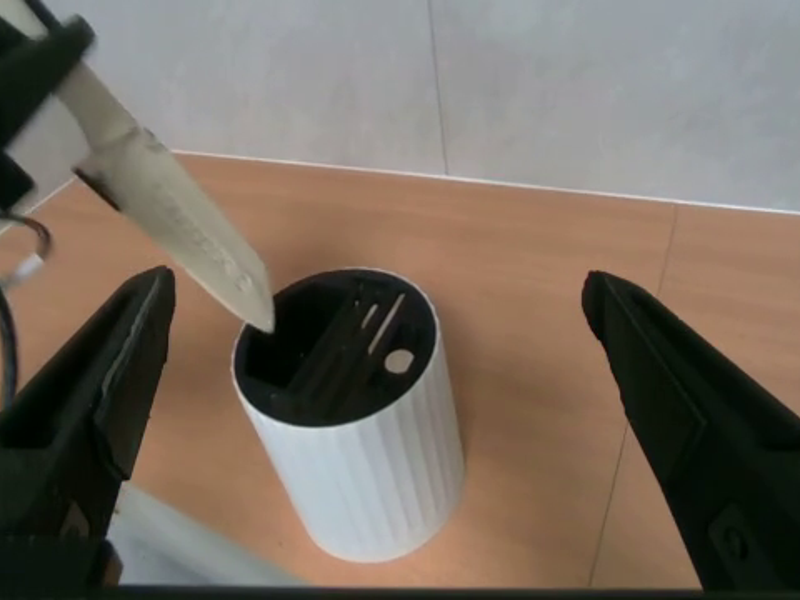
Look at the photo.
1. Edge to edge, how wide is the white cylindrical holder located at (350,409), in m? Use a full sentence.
The width across the white cylindrical holder located at (350,409) works out to 0.131 m.
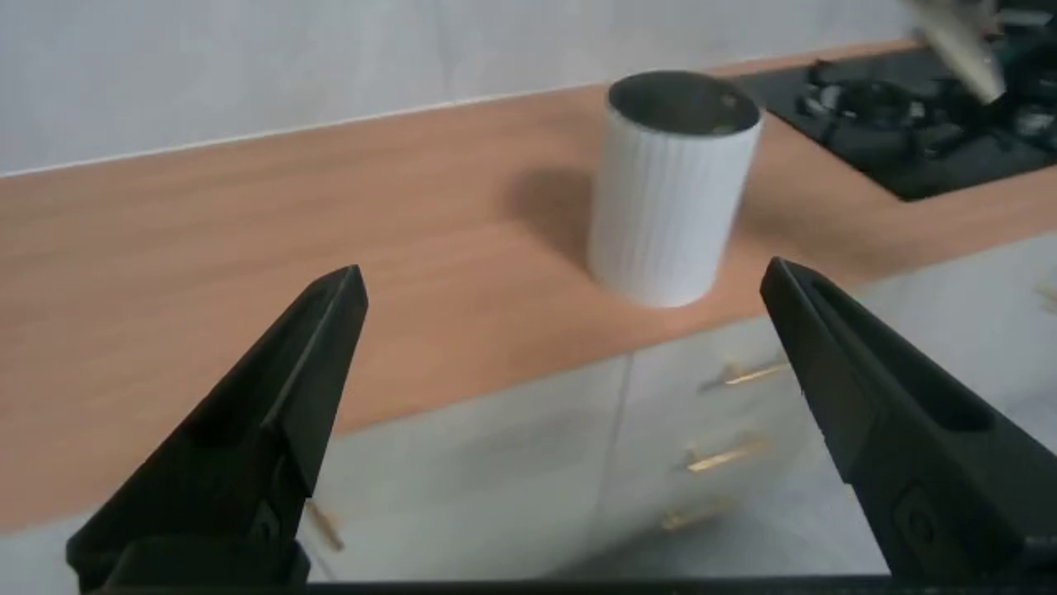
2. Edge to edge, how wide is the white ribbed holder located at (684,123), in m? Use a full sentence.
The width across the white ribbed holder located at (684,123) works out to 0.139 m.
